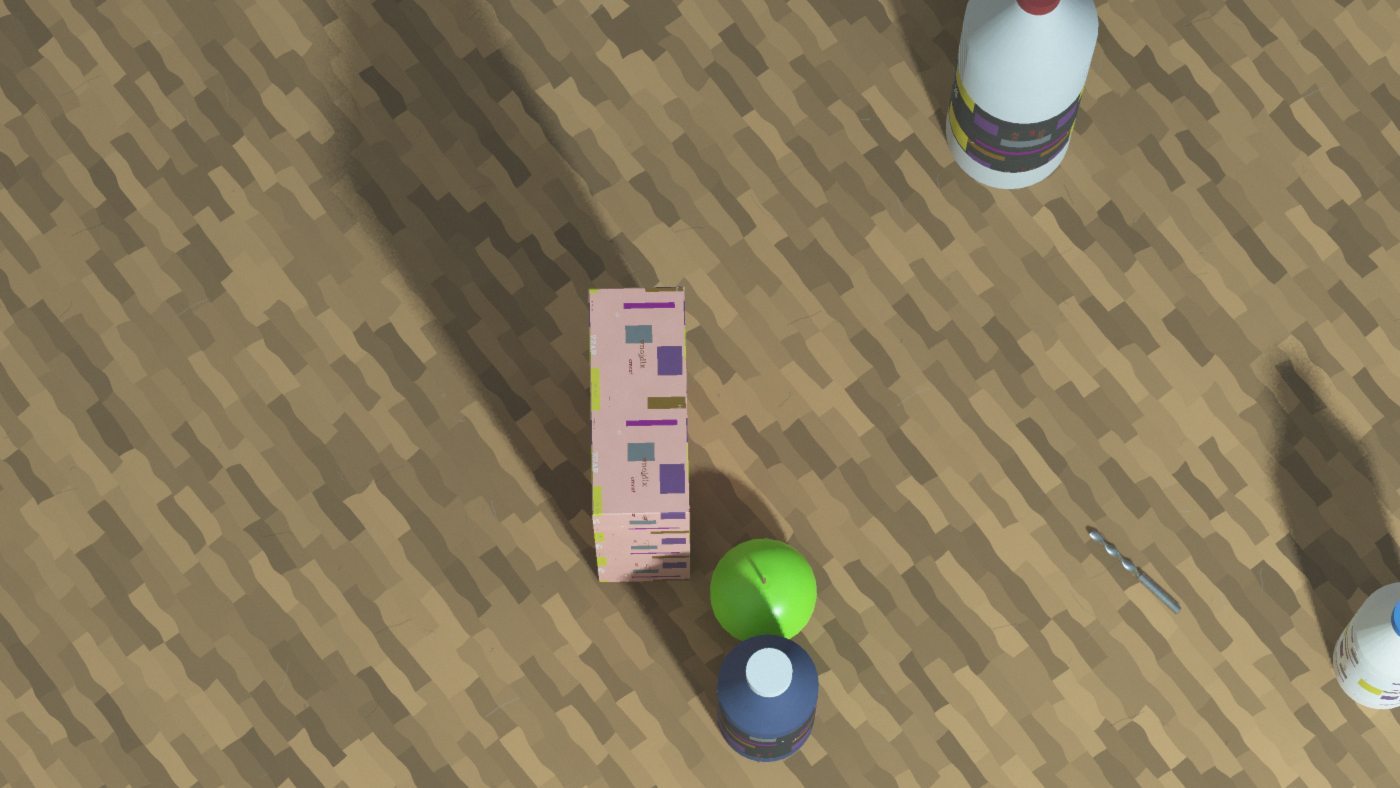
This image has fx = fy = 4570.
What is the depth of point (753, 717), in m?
2.996
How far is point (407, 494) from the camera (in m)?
3.159
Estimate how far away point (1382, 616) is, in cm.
300.0
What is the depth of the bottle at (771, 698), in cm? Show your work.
Actual span ~ 6.6 cm
Opposite edges: (717, 698), (817, 698)
Apparent span = 817 - 717 = 100 px
Depth = focal length * actual span / apparent span = 4570 * 6.6 / 100 = 301.6 cm
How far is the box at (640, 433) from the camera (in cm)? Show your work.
Actual span ~ 6.2 cm
Opposite edges: (591, 435), (687, 433)
Apparent span = sqrt((687 - 591)**2 + (435 - 433)**2) = 96 px
Depth = focal length * actual span / apparent span = 4570 * 6.2 / 96 = 295.1 cm
